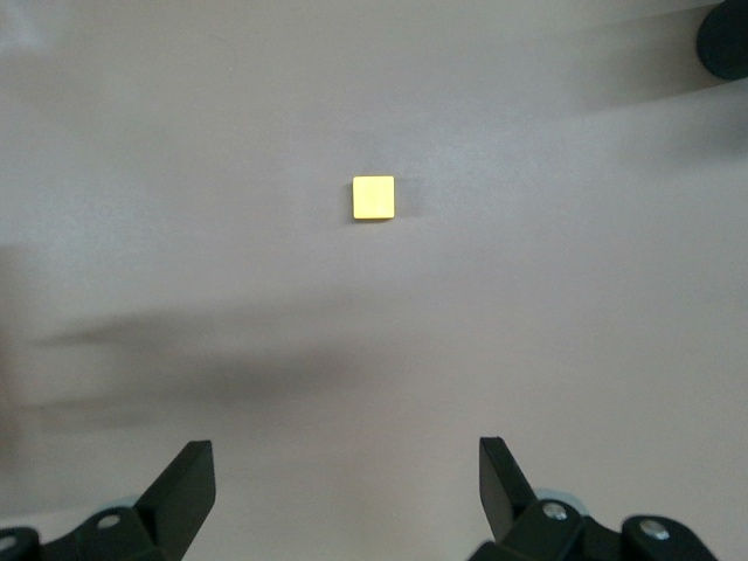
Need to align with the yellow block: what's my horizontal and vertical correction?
Right by 0.9 cm and up by 12.4 cm.

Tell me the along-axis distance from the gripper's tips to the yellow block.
41.1 cm.

